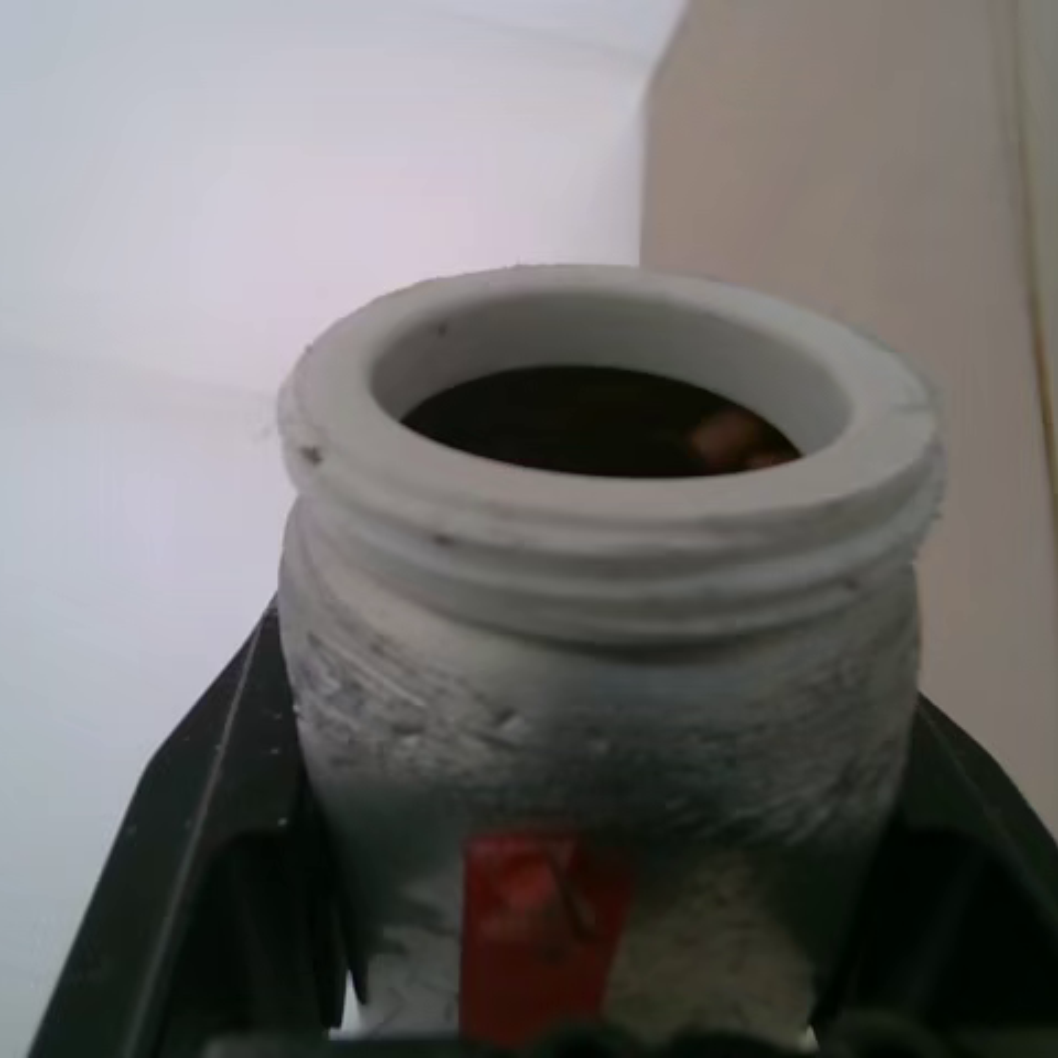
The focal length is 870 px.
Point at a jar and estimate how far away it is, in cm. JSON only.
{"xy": [657, 671], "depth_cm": 5.2}
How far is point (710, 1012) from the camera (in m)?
0.063
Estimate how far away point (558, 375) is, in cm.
6.8
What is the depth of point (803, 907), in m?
0.061
